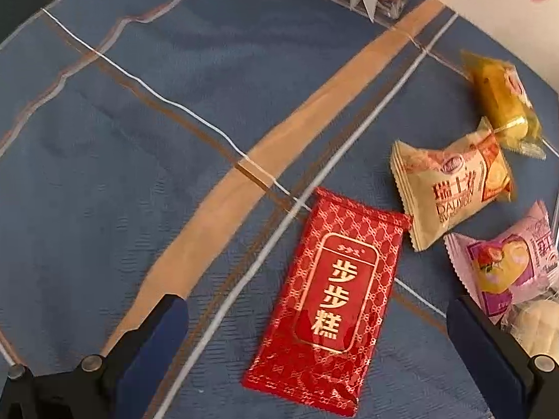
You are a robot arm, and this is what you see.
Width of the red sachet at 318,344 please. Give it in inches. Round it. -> It measures about 2 in.
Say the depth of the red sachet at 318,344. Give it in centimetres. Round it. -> Close to 14 cm.
